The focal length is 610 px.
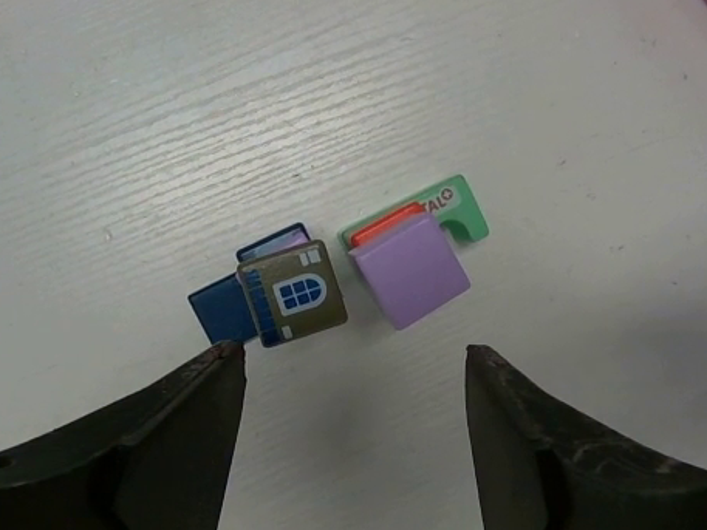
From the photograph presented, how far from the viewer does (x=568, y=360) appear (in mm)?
302

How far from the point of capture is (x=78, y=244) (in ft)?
0.911

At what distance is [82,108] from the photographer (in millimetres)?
275

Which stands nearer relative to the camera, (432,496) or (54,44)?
(54,44)

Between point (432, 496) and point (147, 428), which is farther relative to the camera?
point (432, 496)

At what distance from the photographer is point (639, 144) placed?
0.300 m

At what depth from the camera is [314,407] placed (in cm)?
29.1

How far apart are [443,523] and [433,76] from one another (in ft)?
0.721

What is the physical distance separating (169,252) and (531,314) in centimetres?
17.6

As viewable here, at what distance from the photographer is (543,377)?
0.301 metres

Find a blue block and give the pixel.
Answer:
(218, 311)

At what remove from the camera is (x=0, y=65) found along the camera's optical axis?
271 mm

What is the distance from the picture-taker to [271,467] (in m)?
0.290

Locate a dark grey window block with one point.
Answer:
(290, 297)

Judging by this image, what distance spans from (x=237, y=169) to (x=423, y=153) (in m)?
0.087

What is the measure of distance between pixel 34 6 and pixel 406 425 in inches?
9.99

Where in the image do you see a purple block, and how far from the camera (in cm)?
(412, 268), 20.1 cm

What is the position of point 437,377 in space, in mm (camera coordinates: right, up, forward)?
(41, -56, 296)

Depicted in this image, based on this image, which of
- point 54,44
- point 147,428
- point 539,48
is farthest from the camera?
point 539,48

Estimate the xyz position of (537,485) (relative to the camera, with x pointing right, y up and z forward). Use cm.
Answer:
(2.4, -2.9, 7.8)
